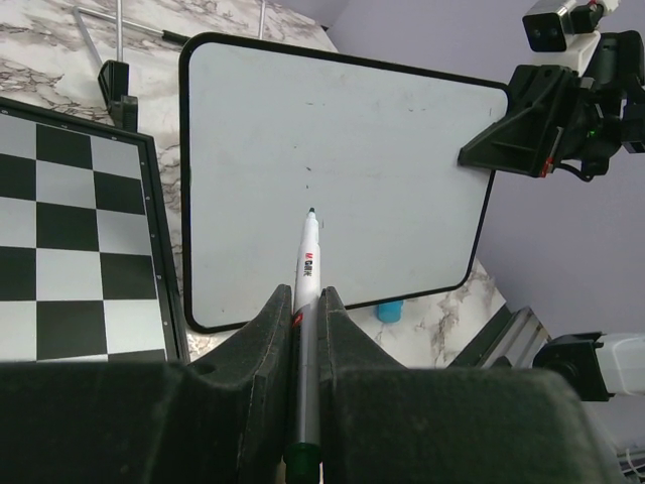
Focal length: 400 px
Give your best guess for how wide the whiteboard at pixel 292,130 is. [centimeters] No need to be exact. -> 21cm
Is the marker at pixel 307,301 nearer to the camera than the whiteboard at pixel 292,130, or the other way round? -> The marker
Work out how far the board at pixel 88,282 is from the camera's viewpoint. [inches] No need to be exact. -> 10in
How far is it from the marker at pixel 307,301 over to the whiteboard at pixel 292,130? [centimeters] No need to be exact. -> 18cm
